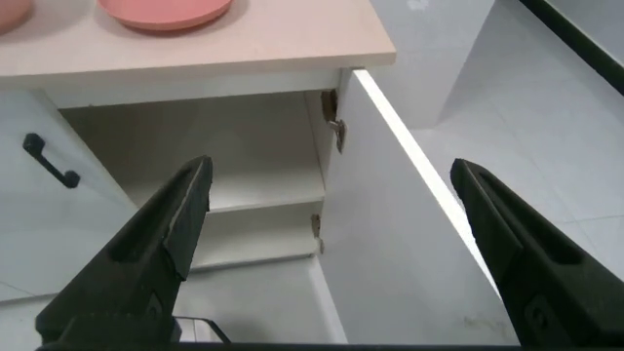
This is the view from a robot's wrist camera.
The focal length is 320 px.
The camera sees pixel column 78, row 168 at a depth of 0.472 meters.
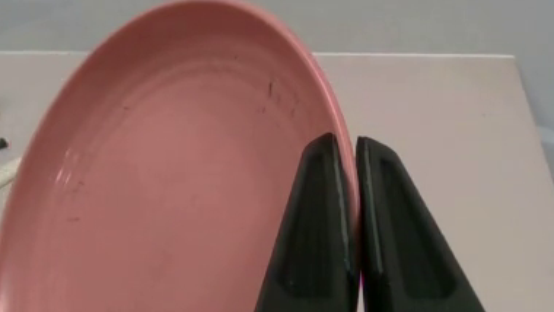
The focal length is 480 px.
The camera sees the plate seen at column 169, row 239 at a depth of 0.172 meters.
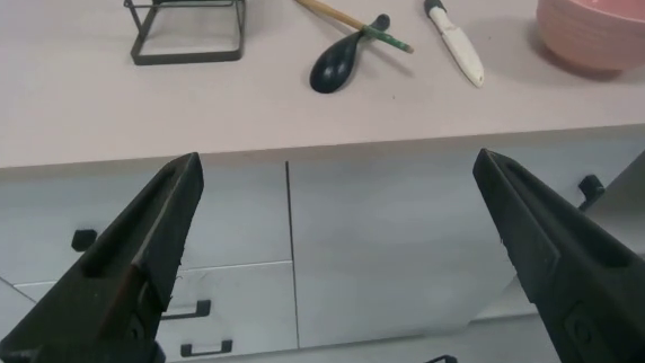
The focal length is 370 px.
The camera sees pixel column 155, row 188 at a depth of 0.103 meters.
